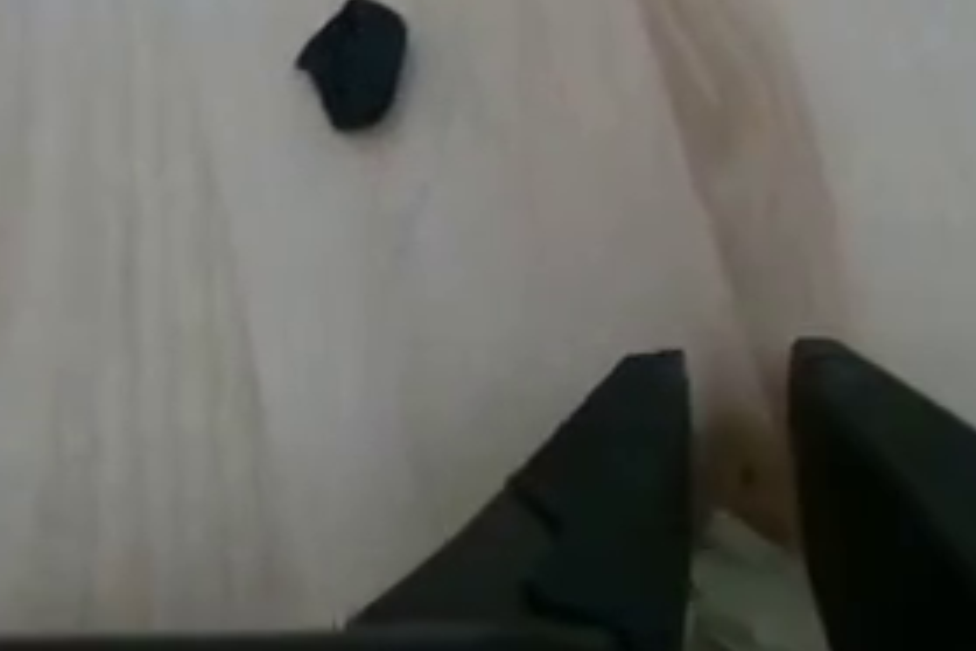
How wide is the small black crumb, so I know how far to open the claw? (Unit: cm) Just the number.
1.1
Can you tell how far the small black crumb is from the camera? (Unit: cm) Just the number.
10.4
